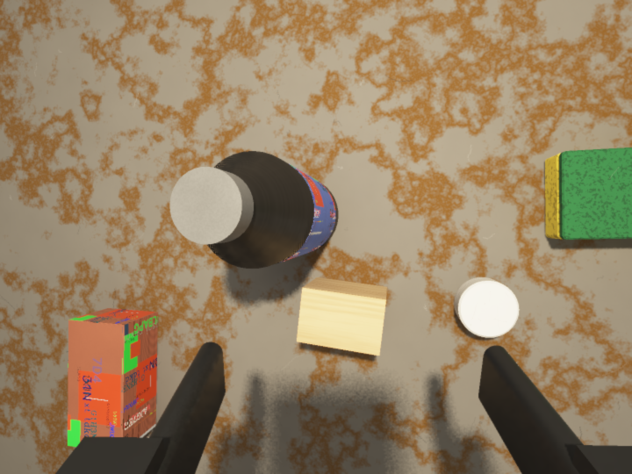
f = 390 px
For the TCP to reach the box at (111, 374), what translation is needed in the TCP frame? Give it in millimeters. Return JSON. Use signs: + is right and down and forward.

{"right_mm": -170, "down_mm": 95, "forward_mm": 134}

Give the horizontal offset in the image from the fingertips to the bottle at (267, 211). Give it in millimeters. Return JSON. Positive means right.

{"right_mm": -35}

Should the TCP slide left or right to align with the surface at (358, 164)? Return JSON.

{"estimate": "right"}

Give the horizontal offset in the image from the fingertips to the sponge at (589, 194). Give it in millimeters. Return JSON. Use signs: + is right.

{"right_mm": 156}

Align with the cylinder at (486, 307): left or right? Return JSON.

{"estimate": "right"}

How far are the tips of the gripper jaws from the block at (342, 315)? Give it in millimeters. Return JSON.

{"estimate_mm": 116}

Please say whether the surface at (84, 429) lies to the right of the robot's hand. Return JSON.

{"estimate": false}

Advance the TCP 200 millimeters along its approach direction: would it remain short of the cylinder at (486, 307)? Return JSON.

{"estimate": false}

